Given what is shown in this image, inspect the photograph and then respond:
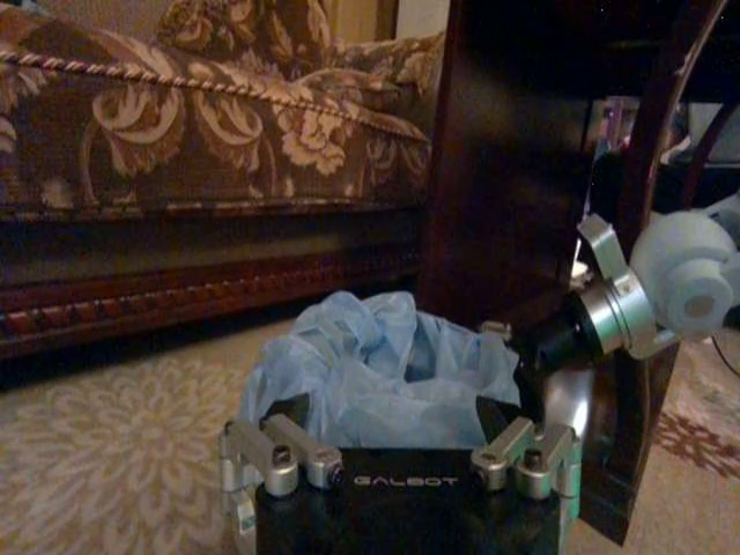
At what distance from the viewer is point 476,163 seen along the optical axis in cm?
86.0

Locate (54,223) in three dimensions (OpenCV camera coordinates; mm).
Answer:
(-515, -71, 602)

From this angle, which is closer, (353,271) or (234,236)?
(234,236)

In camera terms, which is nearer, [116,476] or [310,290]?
[116,476]

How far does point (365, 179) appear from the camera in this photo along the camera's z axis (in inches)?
39.74

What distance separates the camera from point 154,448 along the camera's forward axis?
598 millimetres

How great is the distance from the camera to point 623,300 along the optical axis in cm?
41.5

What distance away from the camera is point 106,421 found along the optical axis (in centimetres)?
62.9

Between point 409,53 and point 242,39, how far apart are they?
2.013 feet

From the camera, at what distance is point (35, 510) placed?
479 millimetres

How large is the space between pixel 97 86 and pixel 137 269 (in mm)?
260

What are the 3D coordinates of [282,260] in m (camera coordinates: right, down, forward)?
(-0.237, -0.042, 0.966)

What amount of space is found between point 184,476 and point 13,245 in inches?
14.72

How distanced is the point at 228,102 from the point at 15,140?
1.030 ft

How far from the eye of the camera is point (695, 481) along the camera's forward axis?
72.9cm

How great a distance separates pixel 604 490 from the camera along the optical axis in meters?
0.585
